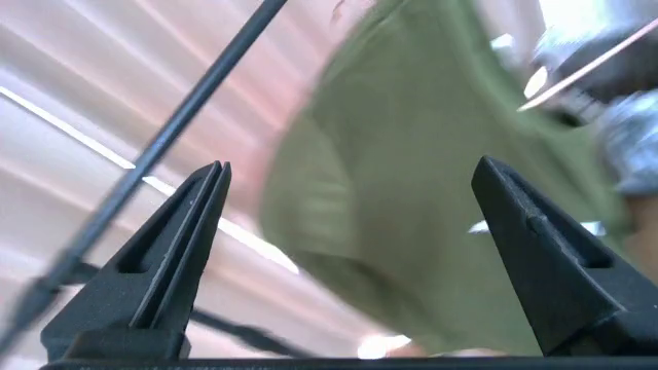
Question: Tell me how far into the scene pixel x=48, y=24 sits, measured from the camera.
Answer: I'd estimate 534 millimetres.

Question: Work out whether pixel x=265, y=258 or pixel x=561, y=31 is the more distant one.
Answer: Pixel x=561, y=31.

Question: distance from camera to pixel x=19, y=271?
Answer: Depth: 582 millimetres.

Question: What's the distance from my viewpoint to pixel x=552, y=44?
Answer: The depth is 996 millimetres.

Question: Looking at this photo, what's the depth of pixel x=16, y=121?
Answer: I'd say 531 millimetres.

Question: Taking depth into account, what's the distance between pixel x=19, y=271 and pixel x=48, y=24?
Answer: Just about 428 millimetres.

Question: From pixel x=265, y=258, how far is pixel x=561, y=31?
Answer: It comes to 1094 millimetres.

